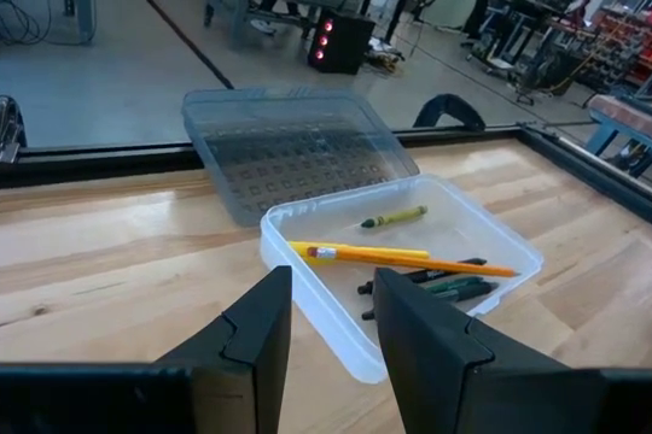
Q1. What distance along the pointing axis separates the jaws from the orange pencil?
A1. Around 16.6 centimetres

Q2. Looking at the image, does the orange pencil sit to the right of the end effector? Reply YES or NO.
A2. YES

